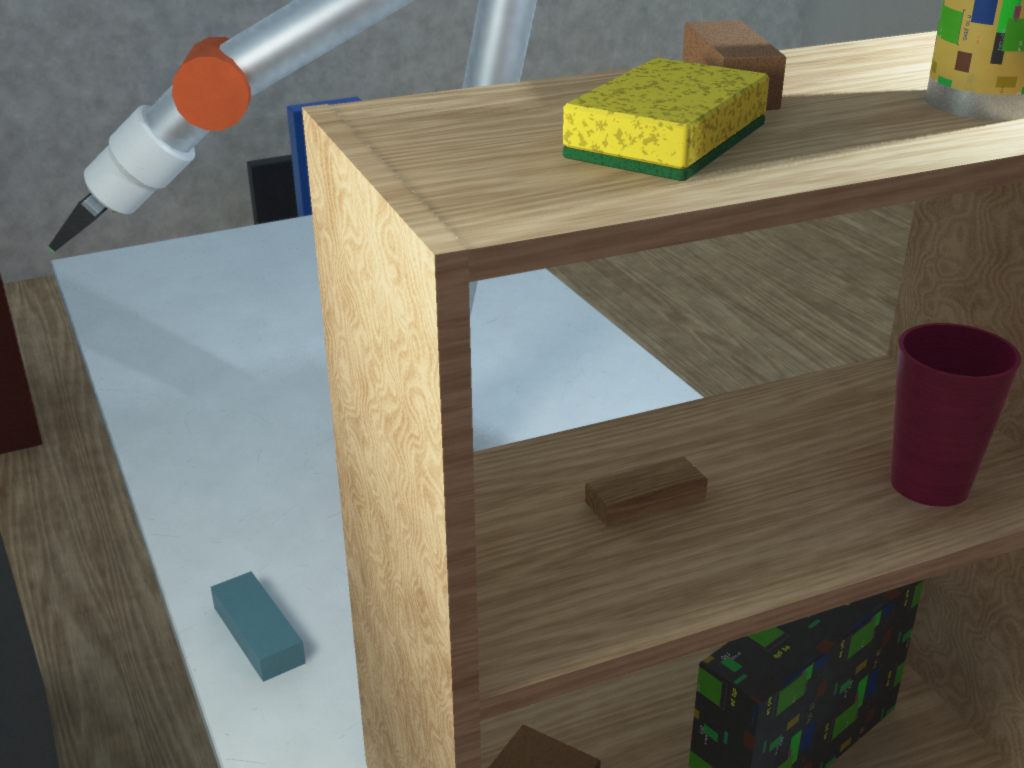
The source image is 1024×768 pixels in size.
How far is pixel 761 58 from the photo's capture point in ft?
2.230

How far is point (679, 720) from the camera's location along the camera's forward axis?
1.016m

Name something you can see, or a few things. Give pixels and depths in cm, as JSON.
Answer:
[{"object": "block", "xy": [645, 490], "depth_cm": 80.5}]

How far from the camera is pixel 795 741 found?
899 millimetres

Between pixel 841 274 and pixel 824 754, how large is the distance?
3.232 meters

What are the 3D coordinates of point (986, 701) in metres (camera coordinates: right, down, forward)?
(0.405, 0.271, 0.982)

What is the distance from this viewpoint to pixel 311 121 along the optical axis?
688 millimetres

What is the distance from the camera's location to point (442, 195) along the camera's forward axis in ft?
1.889

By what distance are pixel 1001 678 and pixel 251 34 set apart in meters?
0.872

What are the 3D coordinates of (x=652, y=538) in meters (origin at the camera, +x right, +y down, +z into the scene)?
(0.096, 0.106, 0.788)

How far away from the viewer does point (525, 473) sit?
856 millimetres

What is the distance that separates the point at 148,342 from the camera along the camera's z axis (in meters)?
1.664

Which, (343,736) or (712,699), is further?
(343,736)

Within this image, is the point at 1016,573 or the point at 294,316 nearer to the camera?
the point at 1016,573

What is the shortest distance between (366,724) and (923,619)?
19.88 inches

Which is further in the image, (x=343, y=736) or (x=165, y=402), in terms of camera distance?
(x=165, y=402)

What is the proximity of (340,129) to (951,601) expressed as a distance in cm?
67.5

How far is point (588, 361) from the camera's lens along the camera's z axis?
1.611m
